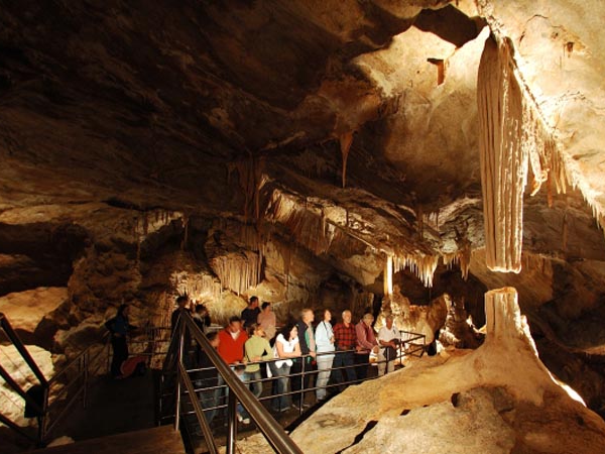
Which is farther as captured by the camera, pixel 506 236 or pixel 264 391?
pixel 264 391

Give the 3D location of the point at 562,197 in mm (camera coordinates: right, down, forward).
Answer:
(4188, -480, 6021)

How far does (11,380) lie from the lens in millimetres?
3543

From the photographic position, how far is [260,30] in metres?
4.49

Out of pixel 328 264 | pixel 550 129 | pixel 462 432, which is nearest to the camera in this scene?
pixel 462 432

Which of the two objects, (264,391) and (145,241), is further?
(145,241)

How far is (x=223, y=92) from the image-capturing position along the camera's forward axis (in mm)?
5570

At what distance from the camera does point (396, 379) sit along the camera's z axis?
4.97m

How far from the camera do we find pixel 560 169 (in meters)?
4.85

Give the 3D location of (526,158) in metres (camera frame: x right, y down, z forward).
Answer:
(2.36, -0.72, 3.96)

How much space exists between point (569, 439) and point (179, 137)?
6.35m

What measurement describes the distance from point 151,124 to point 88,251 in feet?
15.7

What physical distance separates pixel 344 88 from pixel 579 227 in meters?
5.11

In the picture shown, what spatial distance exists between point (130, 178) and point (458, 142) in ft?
19.1

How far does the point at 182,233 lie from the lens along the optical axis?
39.5 ft

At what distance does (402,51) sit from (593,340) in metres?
9.30

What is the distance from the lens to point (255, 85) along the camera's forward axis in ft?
17.6

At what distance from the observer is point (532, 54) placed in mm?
3504

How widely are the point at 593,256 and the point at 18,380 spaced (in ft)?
35.2

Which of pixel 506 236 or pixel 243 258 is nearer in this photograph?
pixel 506 236

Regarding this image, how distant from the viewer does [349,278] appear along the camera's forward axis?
14.2 m

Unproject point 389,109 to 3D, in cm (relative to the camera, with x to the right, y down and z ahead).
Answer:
(135, -180, 598)

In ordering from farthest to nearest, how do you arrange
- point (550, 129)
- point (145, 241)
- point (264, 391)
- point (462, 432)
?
point (145, 241) → point (264, 391) → point (550, 129) → point (462, 432)
